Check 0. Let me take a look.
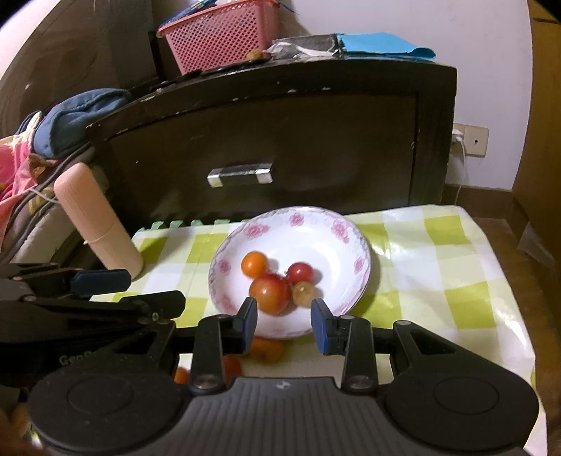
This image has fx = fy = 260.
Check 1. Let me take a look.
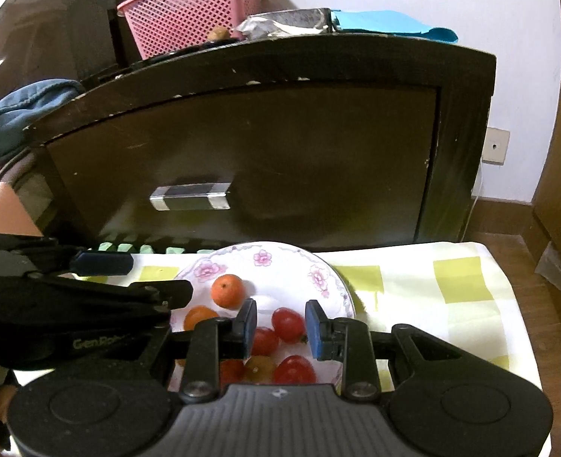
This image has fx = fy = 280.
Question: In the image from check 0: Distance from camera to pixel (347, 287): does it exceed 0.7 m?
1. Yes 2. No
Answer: 2.

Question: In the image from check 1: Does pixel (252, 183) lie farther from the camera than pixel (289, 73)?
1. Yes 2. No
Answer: 1.

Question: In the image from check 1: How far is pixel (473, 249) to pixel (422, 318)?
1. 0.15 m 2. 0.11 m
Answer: 2.

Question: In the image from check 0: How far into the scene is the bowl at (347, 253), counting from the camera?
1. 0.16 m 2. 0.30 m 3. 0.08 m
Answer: 2.

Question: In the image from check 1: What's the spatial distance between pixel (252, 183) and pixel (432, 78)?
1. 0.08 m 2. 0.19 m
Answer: 2.

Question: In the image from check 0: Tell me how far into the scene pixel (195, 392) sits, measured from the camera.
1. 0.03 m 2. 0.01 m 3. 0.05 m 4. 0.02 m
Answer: 3.

